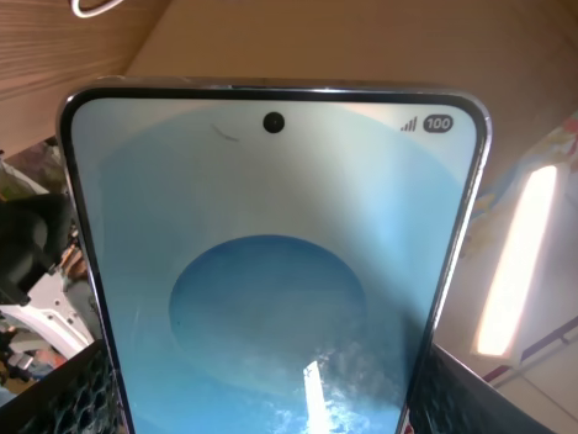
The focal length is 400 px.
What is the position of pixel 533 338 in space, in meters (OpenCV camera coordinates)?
(1.258, 0.628, 2.119)

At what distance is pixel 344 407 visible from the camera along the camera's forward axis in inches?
3.62

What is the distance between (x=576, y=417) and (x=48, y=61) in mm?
2447

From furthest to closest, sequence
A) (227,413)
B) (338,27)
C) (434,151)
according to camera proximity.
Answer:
(338,27) > (227,413) > (434,151)

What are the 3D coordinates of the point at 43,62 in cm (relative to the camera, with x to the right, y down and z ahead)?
(-31.8, -20.1, 49.7)

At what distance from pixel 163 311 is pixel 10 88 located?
1.759 ft

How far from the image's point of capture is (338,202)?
0.072 metres

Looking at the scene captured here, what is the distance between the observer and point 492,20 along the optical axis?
798 millimetres

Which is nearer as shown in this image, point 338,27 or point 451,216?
point 451,216

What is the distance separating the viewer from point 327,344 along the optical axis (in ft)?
0.275

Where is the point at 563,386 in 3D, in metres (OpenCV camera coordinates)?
(1.325, 0.819, 1.986)

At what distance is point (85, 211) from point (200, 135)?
2.6 cm

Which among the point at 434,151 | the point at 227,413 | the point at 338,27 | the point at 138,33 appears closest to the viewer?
the point at 434,151

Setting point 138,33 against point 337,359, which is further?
point 138,33

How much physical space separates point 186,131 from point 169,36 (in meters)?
0.863

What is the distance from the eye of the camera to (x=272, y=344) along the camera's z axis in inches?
3.29

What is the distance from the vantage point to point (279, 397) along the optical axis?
3.53 inches

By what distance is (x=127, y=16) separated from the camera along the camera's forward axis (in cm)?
64.1

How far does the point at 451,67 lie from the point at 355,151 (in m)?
0.883

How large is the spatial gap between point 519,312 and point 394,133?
1.946 meters

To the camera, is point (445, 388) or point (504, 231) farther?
point (504, 231)

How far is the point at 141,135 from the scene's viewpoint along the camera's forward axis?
0.065 meters

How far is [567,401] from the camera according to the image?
76.89 inches
